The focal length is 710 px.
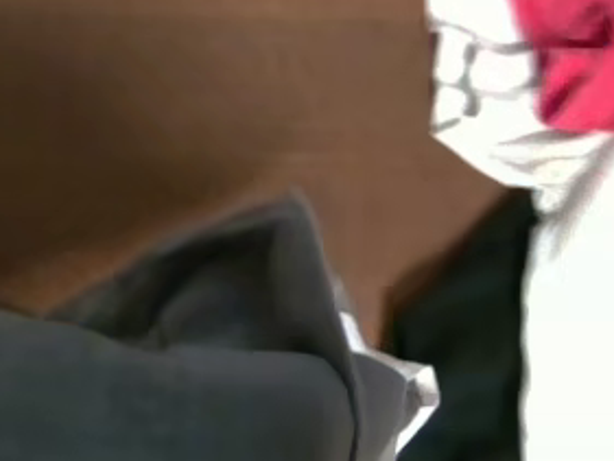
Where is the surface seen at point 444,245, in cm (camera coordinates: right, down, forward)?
(8.2, 1.0, 44.0)

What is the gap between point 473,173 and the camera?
44.8 cm

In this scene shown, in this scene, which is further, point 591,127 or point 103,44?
point 103,44

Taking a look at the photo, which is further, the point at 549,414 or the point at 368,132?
the point at 368,132

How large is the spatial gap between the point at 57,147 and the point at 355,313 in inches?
8.69

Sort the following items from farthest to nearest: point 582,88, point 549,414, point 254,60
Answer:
point 254,60
point 582,88
point 549,414

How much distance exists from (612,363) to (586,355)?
1.4 cm

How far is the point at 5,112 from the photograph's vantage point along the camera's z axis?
46.5 cm

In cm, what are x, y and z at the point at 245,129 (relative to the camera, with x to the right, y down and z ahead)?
(-4.0, -6.3, 45.7)

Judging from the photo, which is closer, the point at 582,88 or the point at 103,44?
the point at 582,88

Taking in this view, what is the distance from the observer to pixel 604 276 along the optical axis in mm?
411

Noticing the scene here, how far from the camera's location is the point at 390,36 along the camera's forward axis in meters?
0.47

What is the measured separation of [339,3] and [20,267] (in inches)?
10.50

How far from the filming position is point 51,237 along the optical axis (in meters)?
0.45

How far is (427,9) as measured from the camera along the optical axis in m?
0.47

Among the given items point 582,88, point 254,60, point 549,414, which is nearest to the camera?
point 549,414

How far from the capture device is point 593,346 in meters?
0.40

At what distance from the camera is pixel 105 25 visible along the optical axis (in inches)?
18.63

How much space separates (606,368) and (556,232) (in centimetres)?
8.1

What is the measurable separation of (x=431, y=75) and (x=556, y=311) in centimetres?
16.4

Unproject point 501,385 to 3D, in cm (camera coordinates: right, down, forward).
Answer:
(10.9, 8.8, 40.5)

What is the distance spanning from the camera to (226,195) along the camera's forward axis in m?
0.45
